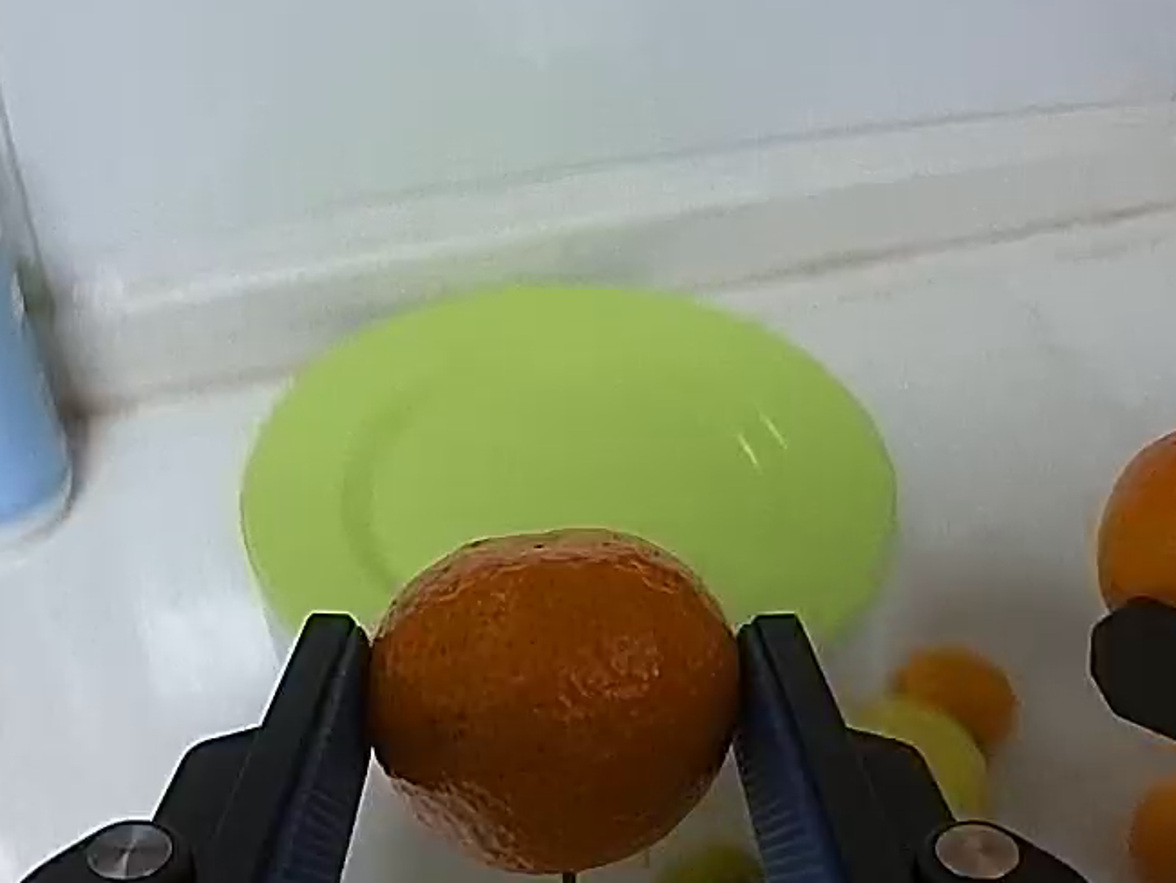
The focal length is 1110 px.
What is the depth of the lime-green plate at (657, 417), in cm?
39.1
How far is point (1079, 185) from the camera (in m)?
0.549
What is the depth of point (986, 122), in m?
0.526
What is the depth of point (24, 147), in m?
0.382
